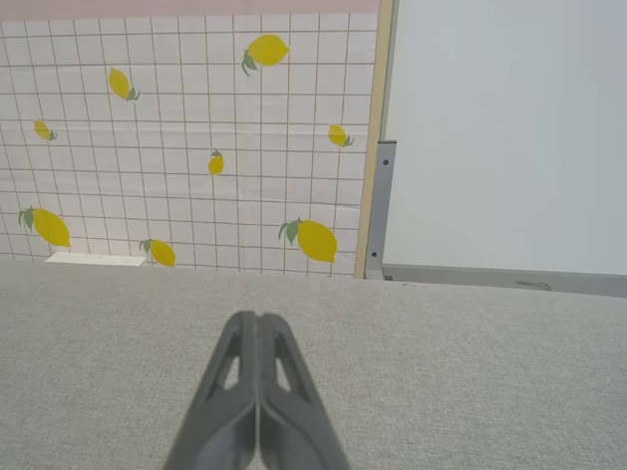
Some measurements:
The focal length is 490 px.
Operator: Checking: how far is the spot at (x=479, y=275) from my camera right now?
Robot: About 118.7cm.
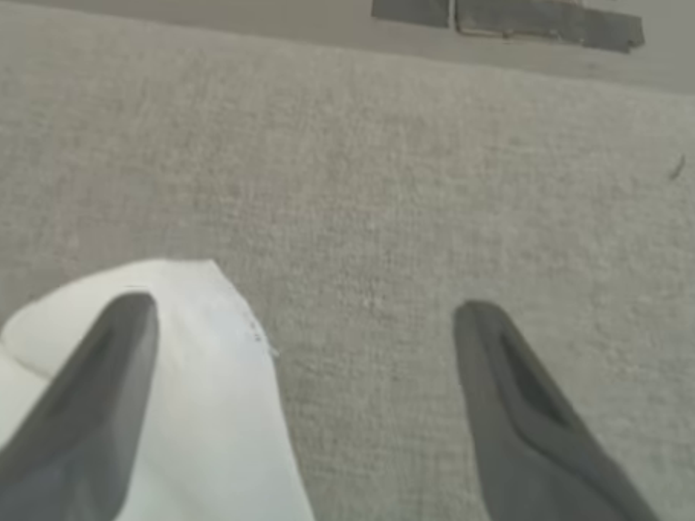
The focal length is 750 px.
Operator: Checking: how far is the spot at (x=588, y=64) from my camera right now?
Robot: About 67.4cm.
